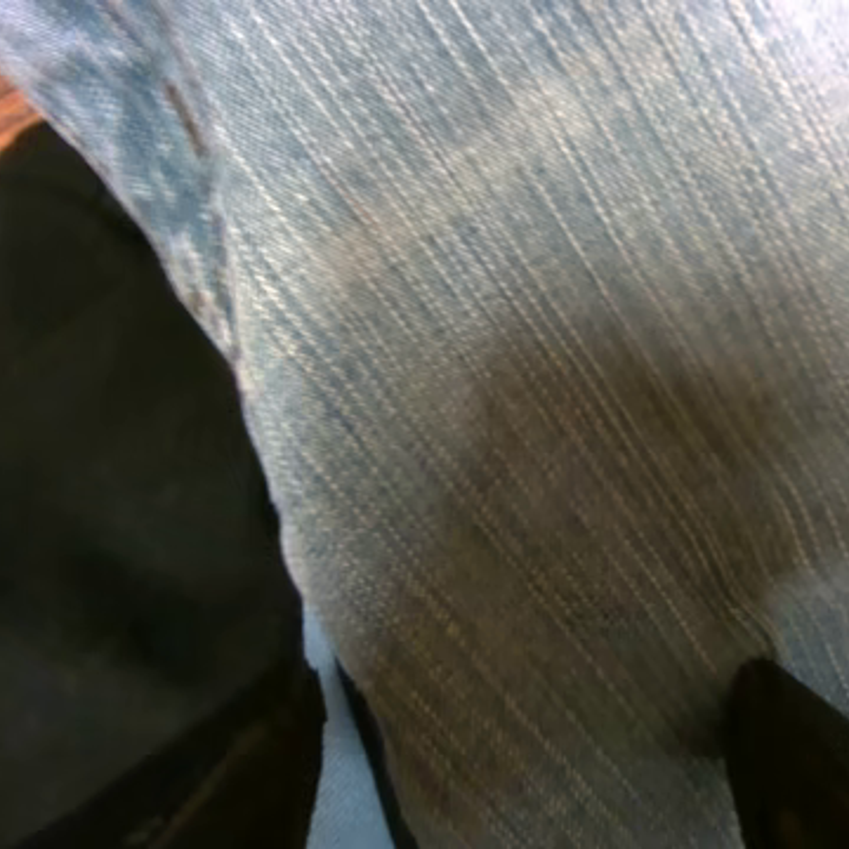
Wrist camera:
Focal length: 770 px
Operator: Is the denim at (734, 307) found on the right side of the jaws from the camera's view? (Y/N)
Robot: Y
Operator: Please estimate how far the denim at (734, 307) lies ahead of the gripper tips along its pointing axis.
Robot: The fingertips would draw even with the denim at (734, 307) after a forward move of 1.5 cm.
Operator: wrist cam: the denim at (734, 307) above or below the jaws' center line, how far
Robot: Looking through the wrist camera, the vertical separation between the gripper's forward line and the denim at (734, 307) is 4.6 cm up.
